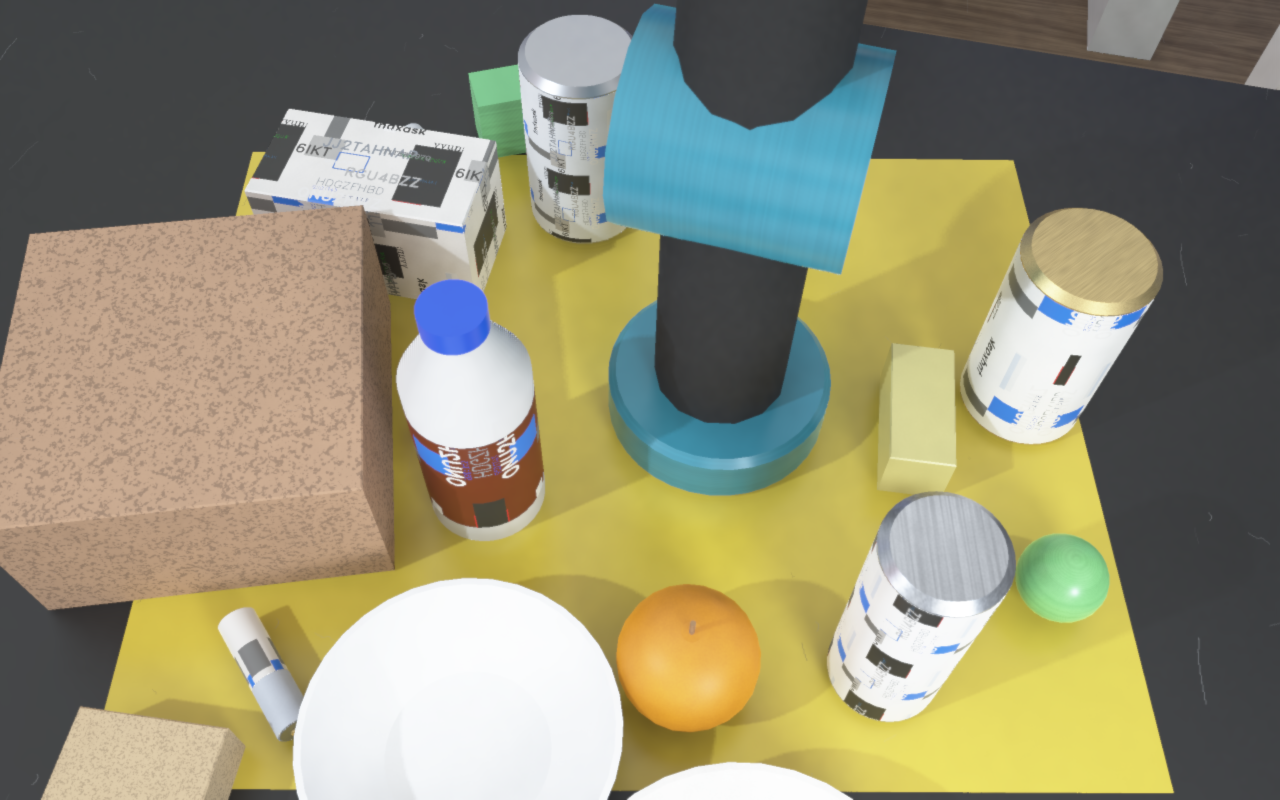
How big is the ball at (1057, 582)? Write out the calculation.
Actual span: about 4.2 cm
Edges: (1031, 609), (1093, 546)
Span in the image = sqrt((1093 - 1031)^2 + (609 - 546)^2) = 88 px
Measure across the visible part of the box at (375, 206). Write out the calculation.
Actual span: about 14.6 cm
Edges: (246, 187), (505, 227)
Span in the image = sqrt((505 - 246)^2 + (227 - 187)^2) = 262 px
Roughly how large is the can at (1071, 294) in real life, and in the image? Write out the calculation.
Actual span: about 13.0 cm
Edges: (987, 429), (1119, 218)
Span in the image = sqrt((1119 - 987)^2 + (429 - 218)^2) = 249 px
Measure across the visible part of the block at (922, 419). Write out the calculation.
Actual span: about 3.8 cm
Edges: (879, 418), (955, 420)
Span in the image = sqrt((955 - 879)^2 + (420 - 418)^2) = 76 px
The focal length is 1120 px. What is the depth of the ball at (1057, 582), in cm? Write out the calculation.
Depth = focal length * actual span / span in the image = 1120 * 4.2 / 88 = 53.5 cm
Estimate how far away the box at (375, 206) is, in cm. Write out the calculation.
Depth = focal length * actual span / span in the image = 1120 * 14.6 / 262 = 62.4 cm
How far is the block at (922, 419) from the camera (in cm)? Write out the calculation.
Depth = focal length * actual span / span in the image = 1120 * 3.8 / 76 = 56.0 cm
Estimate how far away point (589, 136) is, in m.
0.608
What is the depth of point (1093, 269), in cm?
52.1
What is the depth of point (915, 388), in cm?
58.9
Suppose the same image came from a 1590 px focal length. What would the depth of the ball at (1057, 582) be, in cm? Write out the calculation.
Depth = focal length * actual span / span in the image = 1590 * 4.2 / 88 = 75.9 cm
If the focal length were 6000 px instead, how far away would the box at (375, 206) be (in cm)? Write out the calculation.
Depth = focal length * actual span / span in the image = 6000 * 14.6 / 262 = 334.4 cm
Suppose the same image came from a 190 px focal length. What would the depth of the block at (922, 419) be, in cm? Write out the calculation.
Depth = focal length * actual span / span in the image = 190 * 3.8 / 76 = 9.5 cm
